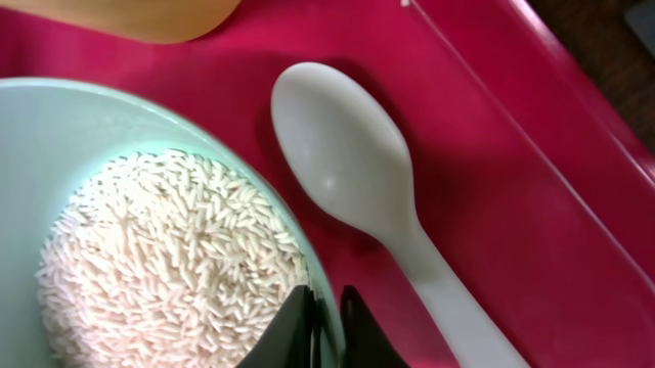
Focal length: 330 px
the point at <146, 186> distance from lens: 10.7 cm
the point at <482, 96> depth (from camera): 10.1 cm
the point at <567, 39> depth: 9.7 cm
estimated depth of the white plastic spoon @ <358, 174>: 9.8 cm
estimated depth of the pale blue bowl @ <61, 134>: 9.9 cm
